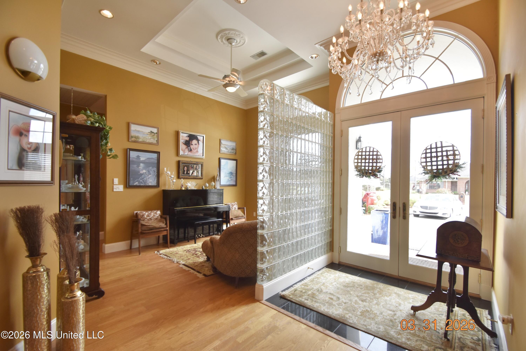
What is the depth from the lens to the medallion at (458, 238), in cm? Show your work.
Opposite edges: (449, 238), (468, 238)
Physical size parallel to the image plane: about 17.8 cm
Size in pixels = 468 - 449 = 19 px
Focal length: about 220 px
Depth = focal length * physical size / size in pixels = 220 * 17.8 / 19 = 206.1 cm
